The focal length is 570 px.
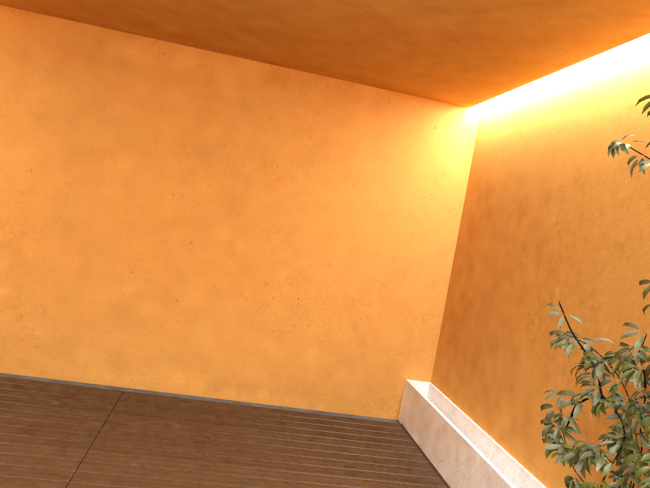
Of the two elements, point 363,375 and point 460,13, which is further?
point 363,375

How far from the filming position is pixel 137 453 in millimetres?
3793

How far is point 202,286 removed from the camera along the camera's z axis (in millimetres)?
5060

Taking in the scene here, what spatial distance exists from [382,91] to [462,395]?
2743mm

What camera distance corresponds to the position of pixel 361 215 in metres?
5.24

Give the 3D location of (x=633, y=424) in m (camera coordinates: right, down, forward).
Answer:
(1.25, 0.73, 2.32)

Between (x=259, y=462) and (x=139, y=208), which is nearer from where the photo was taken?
(x=259, y=462)

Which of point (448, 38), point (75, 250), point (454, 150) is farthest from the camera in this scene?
point (454, 150)

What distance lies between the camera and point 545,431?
275 centimetres

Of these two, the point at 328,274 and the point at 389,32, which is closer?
the point at 389,32

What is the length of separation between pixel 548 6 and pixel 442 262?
285 cm

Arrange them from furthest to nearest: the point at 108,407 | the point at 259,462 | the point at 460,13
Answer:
the point at 108,407
the point at 259,462
the point at 460,13

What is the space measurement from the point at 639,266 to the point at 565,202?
86cm

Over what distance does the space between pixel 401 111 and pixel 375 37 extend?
1.45 m

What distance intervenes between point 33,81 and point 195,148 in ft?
4.58

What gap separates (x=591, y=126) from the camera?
3583 mm

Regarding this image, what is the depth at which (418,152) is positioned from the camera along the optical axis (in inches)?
208

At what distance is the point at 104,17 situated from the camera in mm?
4480

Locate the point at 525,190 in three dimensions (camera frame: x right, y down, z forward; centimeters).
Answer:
(150, -40, 427)

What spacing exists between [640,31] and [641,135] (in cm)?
54

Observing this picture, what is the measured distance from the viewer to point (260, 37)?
4.28 m

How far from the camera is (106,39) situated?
4803 millimetres

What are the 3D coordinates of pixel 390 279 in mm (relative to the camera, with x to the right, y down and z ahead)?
(613, 333, 5325)
